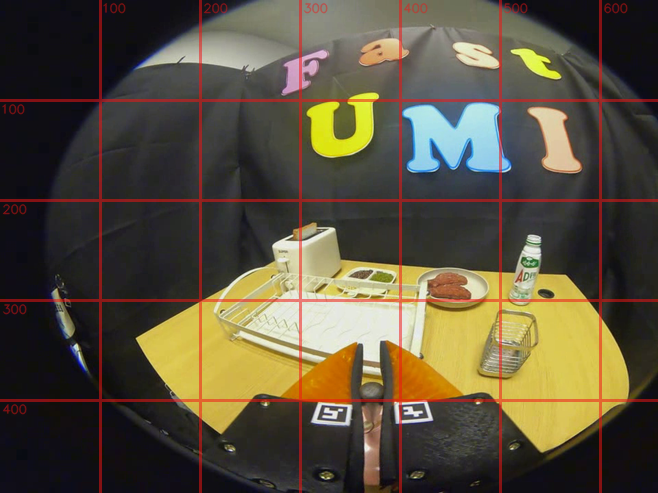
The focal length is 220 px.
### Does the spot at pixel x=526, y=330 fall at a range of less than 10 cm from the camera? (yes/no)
No

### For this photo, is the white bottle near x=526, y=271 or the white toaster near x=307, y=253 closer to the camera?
The white bottle, it seems.

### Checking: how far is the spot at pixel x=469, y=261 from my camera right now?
The spot at pixel x=469, y=261 sits about 66.0 cm away.

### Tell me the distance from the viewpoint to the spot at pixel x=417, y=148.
Estimated at 66.2 cm.

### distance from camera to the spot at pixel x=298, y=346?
The depth is 33.2 cm.

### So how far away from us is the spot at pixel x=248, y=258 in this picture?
115.5 cm from the camera.

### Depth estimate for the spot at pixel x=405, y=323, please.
The camera is 42.8 cm from the spot at pixel x=405, y=323.

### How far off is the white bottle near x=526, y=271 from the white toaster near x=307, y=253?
56.9 cm or so.

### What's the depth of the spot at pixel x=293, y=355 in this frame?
It's 37.5 cm away.

